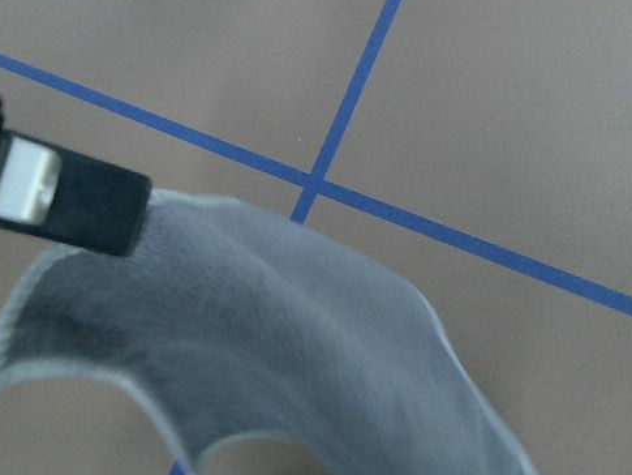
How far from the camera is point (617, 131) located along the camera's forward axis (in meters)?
0.369

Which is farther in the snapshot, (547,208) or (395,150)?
(395,150)

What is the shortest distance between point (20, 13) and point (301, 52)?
0.801 ft

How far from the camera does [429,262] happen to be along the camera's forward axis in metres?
0.374

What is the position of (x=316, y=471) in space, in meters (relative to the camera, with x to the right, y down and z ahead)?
(0.000, 0.138, 0.362)

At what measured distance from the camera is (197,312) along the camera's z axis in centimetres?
22.2

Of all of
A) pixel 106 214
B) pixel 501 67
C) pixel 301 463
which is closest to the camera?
pixel 106 214

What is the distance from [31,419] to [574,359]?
0.344 meters

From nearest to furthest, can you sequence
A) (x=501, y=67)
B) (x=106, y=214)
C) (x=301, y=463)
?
(x=106, y=214) → (x=301, y=463) → (x=501, y=67)

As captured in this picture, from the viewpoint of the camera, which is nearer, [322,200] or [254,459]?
[254,459]

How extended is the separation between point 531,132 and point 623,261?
0.092 meters

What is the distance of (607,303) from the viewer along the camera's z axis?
1.152 feet

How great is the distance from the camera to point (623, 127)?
368 millimetres

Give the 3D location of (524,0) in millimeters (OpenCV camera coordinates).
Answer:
(136, -155, 396)

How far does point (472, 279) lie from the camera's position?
0.367m

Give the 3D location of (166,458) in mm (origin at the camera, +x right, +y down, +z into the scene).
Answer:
(-94, 139, 380)

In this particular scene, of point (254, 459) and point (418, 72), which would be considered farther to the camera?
point (418, 72)

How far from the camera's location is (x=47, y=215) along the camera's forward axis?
0.119 m

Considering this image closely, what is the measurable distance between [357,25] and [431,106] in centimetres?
8.0

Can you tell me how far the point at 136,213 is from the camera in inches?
5.09

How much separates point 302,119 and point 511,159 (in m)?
0.137

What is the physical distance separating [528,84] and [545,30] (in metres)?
0.038

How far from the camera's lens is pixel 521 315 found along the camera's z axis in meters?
0.358
